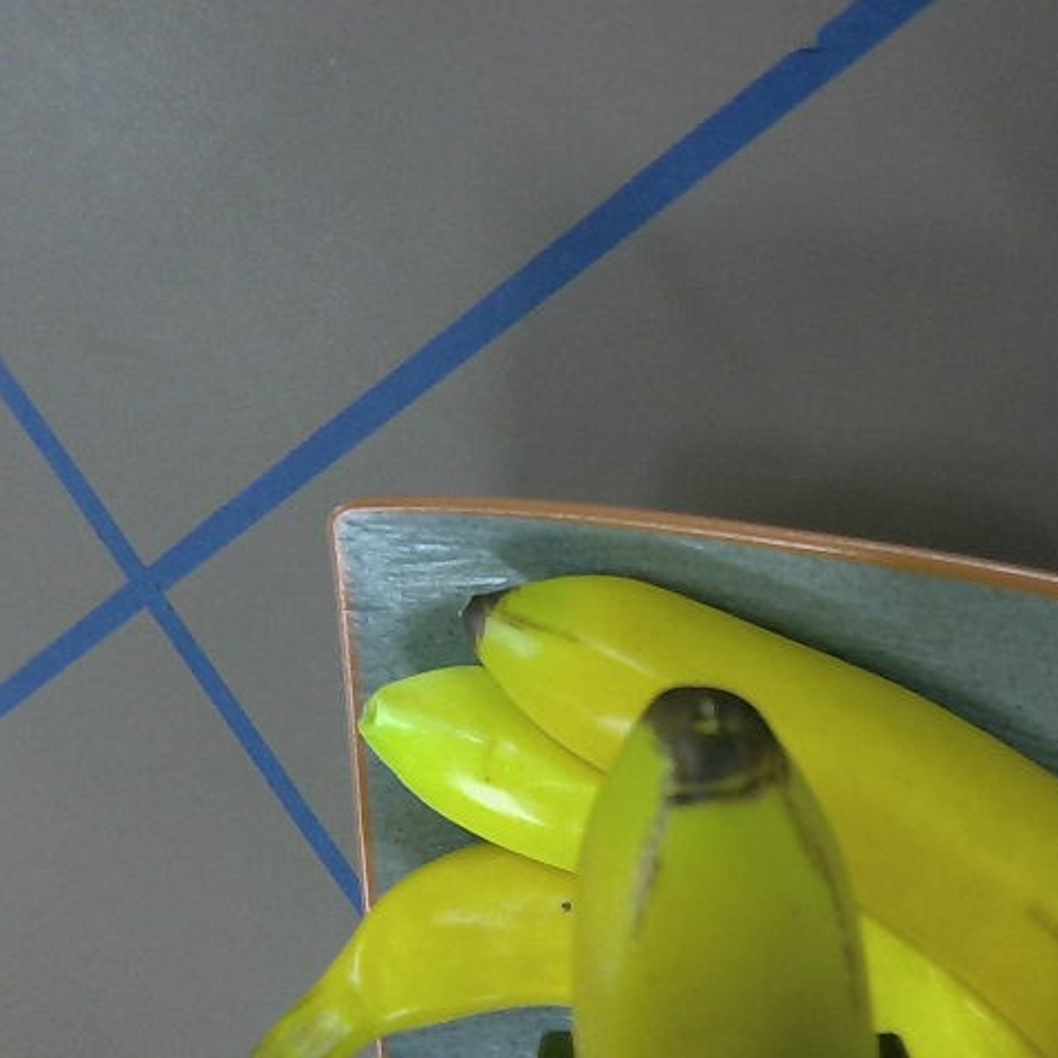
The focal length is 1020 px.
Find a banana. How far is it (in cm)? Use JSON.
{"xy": [717, 942], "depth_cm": 14.3}
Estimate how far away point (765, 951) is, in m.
0.14
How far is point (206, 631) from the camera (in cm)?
34.5
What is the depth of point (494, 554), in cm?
22.6
